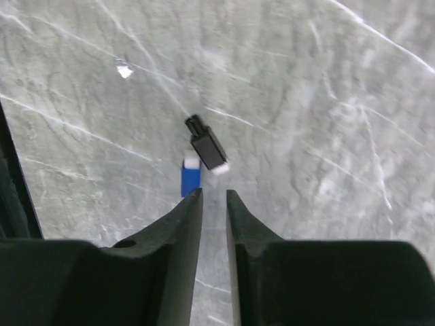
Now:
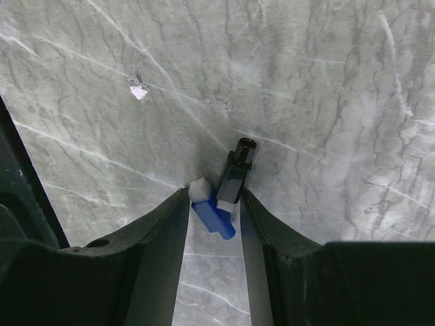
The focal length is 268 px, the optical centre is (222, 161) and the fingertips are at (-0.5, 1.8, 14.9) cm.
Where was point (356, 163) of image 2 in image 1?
[298, 137]
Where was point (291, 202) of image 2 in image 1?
[249, 172]
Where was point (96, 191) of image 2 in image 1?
[74, 165]
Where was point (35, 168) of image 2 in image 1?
[13, 142]
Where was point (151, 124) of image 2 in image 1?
[133, 100]
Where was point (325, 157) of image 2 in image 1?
[275, 131]
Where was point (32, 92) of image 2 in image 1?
[23, 66]
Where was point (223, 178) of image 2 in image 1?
[198, 151]
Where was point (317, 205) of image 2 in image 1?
[269, 174]
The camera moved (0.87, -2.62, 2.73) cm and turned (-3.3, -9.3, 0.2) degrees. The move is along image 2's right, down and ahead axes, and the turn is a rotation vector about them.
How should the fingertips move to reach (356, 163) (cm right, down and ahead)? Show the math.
In image 1: (298, 137)
Lens distortion: small
Without the rotation = (298, 137) rotated by (3.3, 9.3, -0.2) degrees = (348, 119)
Shift in y = 119 - 163 = -44 px
Pixels from centre = 119 - 161 = -42 px
Depth = (focal length × move down - pixels from centre × move ahead) / shift = (268 × (-2.62) - (-42) × 2.73) / (-44) = (-702.16 - (-114.66)) / (-44) = -587.5 / (-44) = 13.4 cm
Right of the camera = (x - centre x) × depth / focal length = (356 - 222) × 13.4 / 268 = 6.7 cm
Down from the camera = (y - centre y) × depth / focal length = (163 - 161) × 13.4 / 268 = 0.1 cm
From the fingertips = (right, down, depth) - fingertips = (6.7, 0.1, 13.4) - (-0.5, 1.8, 14.9) = (7.2, -1.7, -1.5) cm
Is that point where the fingertips would close? no
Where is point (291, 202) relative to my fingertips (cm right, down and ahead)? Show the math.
In image 1: (249, 172)
Lens distortion: small
Without the rotation = (249, 172) rotated by (3.3, 9.3, -0.2) degrees = (294, 156)
Shift in y = 156 - 202 = -46 px
Pixels from centre = 156 - 161 = -5 px
Depth = (focal length × move down - pixels from centre × move ahead) / shift = (268 × (-2.62) - (-5) × 2.73) / (-46) = (-702.16 - (-13.65)) / (-46) = -688.51 / (-46) = 15.0 cm
Right of the camera = (x - centre x) × depth / focal length = (291 - 222) × 15.0 / 268 = 3.9 cm
Down from the camera = (y - centre y) × depth / focal length = (202 - 161) × 15.0 / 268 = 2.3 cm
From the fingertips = (right, down, depth) - fingertips = (3.9, 2.3, 15.0) - (-0.5, 1.8, 14.9) = (4.4, 0.5, 0.1) cm
Is that point where the fingertips would close? maybe
